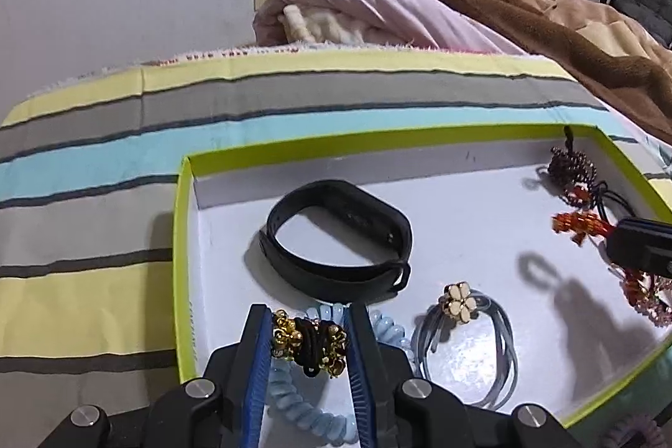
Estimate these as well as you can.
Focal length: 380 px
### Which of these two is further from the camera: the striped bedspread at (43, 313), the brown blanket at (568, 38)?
the brown blanket

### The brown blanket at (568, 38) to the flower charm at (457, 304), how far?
about 25.3 inches

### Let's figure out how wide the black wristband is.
about 2.6 inches

